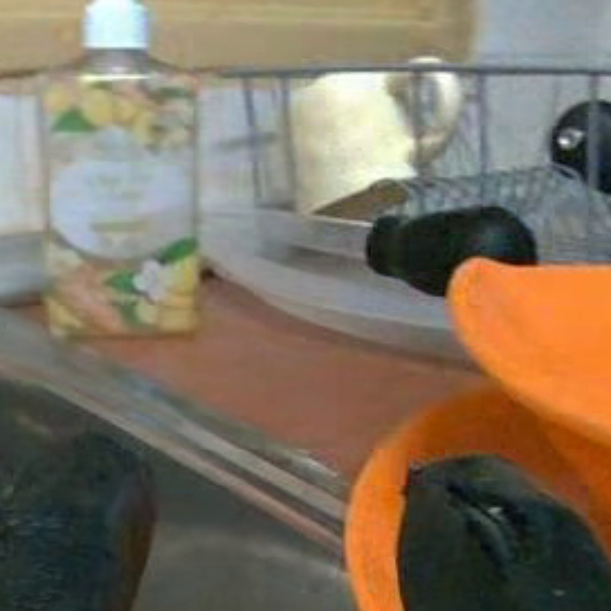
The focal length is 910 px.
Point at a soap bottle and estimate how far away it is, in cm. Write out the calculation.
Location: (120, 111)
Edges: (43, 127), (196, 125)
Span in the image = sqrt((196 - 43)^2 + (127 - 125)^2) = 153 px
True span: about 6.9 cm
Depth = focal length * true span / span in the image = 910 * 6.9 / 153 = 41.0 cm
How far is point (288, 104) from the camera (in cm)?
52.9
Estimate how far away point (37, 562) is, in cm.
7.3
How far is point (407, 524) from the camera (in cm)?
9.8
